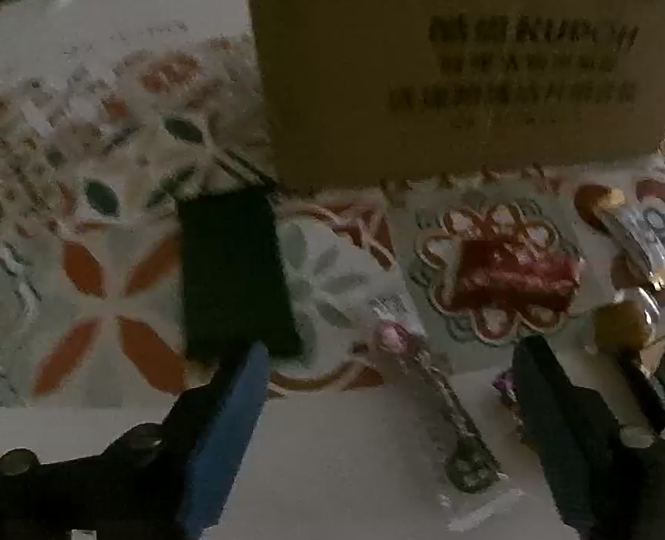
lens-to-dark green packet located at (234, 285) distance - 202 mm
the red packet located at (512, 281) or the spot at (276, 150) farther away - the spot at (276, 150)
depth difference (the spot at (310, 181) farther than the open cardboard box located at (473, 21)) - 69 mm
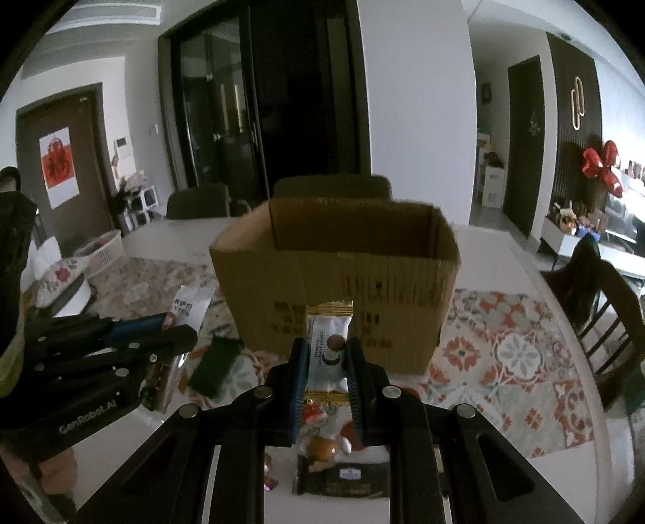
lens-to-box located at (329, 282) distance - 205 mm
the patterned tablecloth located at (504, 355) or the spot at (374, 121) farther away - the spot at (374, 121)
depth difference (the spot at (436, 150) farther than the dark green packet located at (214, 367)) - 832 mm
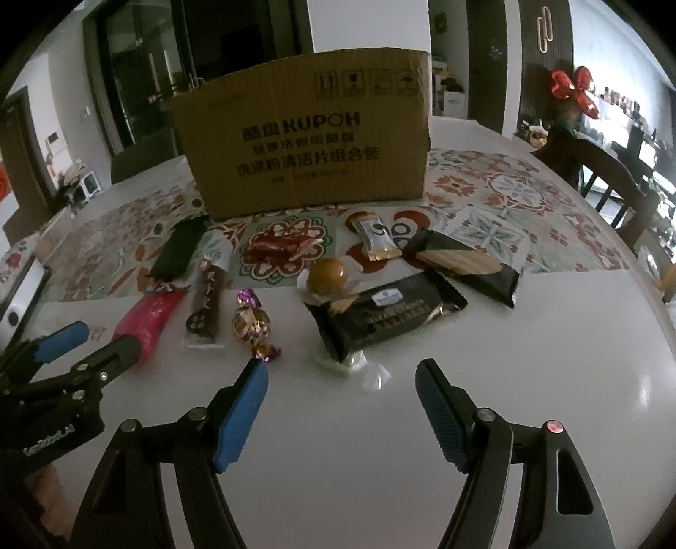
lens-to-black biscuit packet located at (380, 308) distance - 142 mm
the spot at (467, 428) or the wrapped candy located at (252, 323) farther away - the wrapped candy located at (252, 323)
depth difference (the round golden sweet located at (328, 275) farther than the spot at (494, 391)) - 52 mm
